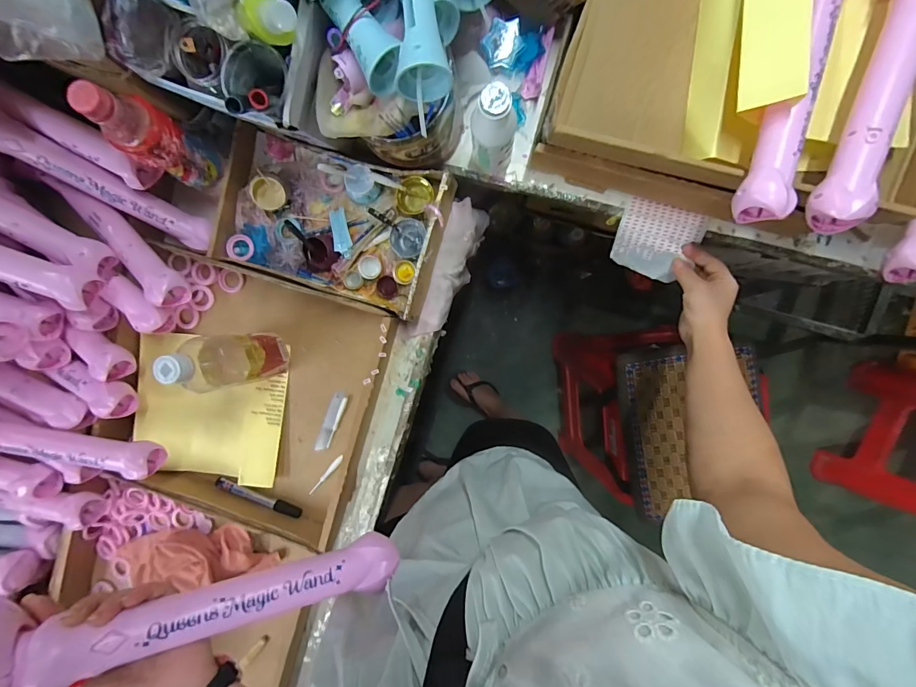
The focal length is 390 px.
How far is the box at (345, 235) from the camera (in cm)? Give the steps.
Edge pixels: (220, 195), (439, 249)
Real span across the line of sight ~ 30.6 cm
Span in the image = sqrt((439 - 220)**2 + (249 - 195)**2) = 226 px
Depth = focal length * real span / span in the image = 390 * 30.6 / 226 = 52.8 cm
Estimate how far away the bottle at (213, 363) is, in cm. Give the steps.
Edge pixels: (151, 366), (289, 361)
Real span across the line of sight ~ 16.9 cm
Span in the image = sqrt((289 - 151)**2 + (366 - 361)**2) = 138 px
Depth = focal length * real span / span in the image = 390 * 16.9 / 138 = 47.8 cm
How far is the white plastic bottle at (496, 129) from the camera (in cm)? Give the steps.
Edge pixels: (502, 82), (482, 172)
Real span across the line of sight ~ 10.5 cm
Span in the image = sqrt((502 - 482)**2 + (172 - 82)**2) = 92 px
Depth = focal length * real span / span in the image = 390 * 10.5 / 92 = 44.5 cm
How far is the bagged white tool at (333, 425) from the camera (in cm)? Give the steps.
Edge pixels: (342, 392), (319, 451)
Real span across the line of sight ~ 9.3 cm
Span in the image = sqrt((342 - 319)**2 + (451 - 392)**2) = 63 px
Depth = focal length * real span / span in the image = 390 * 9.3 / 63 = 57.6 cm
